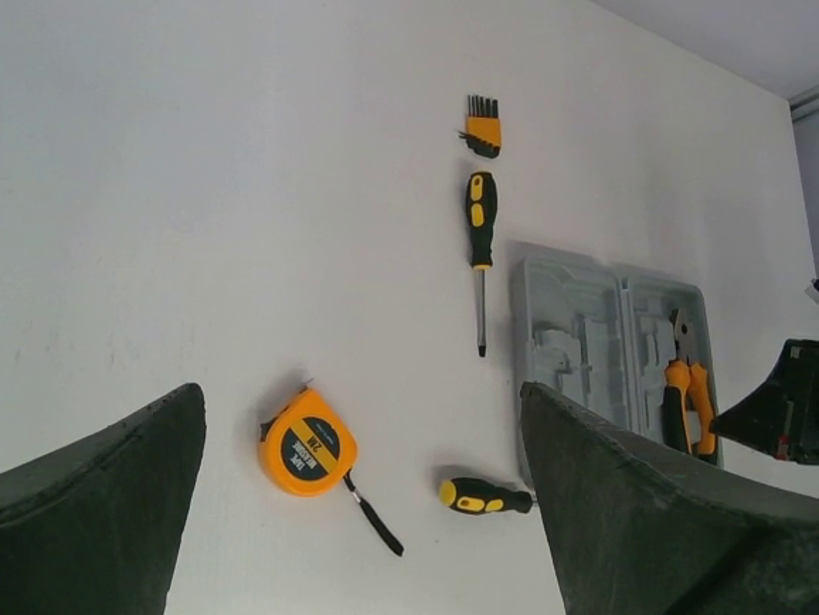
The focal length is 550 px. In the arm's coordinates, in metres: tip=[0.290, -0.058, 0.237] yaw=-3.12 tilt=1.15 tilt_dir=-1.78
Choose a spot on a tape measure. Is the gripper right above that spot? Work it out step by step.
Tape measure: pixel (306, 448)
Where the gripper would land: (206, 429)
Error right in the picture ≈ 0.061 m
Error up in the picture ≈ -0.012 m
Picture right, in the arm's axes = (cos(yaw), sin(yaw)) = (cos(-3.12), sin(-3.12)) = (-1.000, -0.022)
Picture up, in the arm's axes = (-sin(yaw), cos(yaw)) = (0.022, -1.000)
Move = error right × picture right + error up × picture up = 0.061 × (-1.000, -0.022) + (-0.012) × (0.022, -1.000) = (-0.061, 0.011) m
New position = tip + move = (0.290, -0.058) + (-0.061, 0.011) = (0.229, -0.047) m
Length of the move = √((-0.061)² + 0.011²) = 0.062 m
Lined up (within 0.02 m)? 0.062 ≥ 0.02, so no
